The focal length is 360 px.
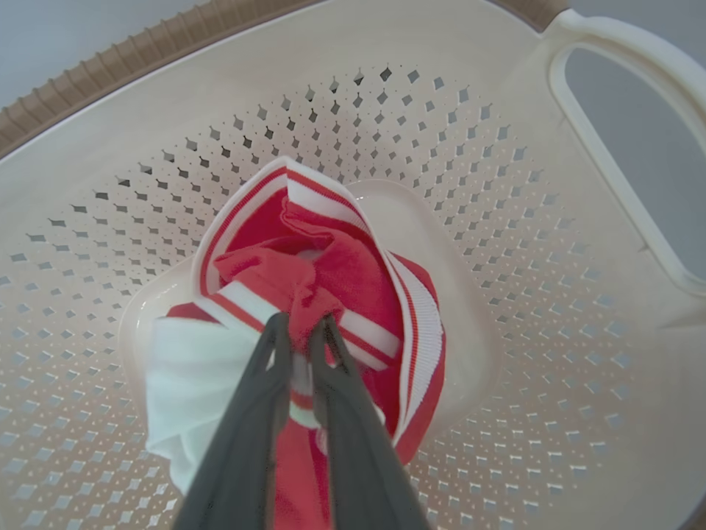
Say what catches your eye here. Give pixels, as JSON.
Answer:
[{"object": "clothes", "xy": [328, 273]}]

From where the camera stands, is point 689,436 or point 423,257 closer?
point 689,436

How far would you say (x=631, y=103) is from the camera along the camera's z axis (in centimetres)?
26.6

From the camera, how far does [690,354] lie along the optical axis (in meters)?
0.121

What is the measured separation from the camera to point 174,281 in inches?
8.30

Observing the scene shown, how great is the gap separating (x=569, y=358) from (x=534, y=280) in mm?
36

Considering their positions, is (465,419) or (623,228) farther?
(465,419)

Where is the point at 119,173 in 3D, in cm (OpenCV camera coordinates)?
(-9.6, -3.8, 13.7)

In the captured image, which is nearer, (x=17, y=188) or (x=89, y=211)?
(x=17, y=188)

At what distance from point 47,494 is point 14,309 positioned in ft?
0.261

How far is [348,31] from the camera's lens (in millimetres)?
133

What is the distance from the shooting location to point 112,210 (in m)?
0.149

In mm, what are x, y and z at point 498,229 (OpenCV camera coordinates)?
(70, -17, 180)

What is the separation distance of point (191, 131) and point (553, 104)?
137 millimetres

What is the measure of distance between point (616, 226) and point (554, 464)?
0.093 m

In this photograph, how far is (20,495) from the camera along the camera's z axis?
0.408 ft

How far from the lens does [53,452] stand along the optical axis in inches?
5.56

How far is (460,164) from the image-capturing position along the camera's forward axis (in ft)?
0.585
